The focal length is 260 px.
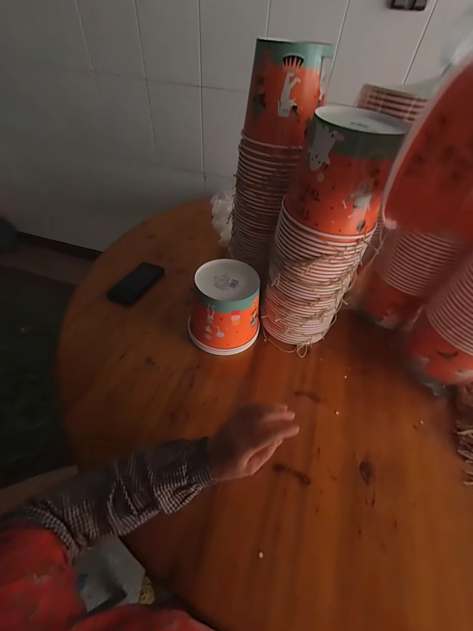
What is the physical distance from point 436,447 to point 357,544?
0.758 ft

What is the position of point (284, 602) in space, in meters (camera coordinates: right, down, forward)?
(0.062, 0.365, 0.331)

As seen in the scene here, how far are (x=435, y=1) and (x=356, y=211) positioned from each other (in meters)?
0.933

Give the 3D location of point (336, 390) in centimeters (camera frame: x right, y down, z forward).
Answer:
(20.6, 15.5, 53.7)

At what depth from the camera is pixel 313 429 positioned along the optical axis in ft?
1.554

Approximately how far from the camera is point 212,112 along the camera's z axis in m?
1.143

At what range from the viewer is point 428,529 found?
15.26 inches

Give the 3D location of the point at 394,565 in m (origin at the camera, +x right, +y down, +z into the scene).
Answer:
(0.217, 0.344, 0.358)

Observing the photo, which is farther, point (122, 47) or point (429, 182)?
point (122, 47)

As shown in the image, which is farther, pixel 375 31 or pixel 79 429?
pixel 375 31

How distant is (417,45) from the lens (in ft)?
2.705

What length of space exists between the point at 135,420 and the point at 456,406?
612 millimetres

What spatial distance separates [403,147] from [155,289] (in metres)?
0.606

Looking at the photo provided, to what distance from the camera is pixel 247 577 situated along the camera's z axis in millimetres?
337

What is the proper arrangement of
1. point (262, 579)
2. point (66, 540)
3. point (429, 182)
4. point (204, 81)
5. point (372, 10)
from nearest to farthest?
point (429, 182)
point (66, 540)
point (262, 579)
point (372, 10)
point (204, 81)

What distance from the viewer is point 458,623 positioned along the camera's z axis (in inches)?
12.71

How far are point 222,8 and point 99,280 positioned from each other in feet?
3.556

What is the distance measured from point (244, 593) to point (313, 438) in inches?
9.03

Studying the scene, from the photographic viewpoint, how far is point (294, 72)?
411 millimetres

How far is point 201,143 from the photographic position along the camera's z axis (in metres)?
1.221

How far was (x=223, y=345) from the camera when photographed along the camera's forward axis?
56.5 centimetres

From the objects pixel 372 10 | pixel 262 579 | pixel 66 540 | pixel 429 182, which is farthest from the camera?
pixel 372 10

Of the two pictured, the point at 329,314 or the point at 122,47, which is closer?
the point at 329,314
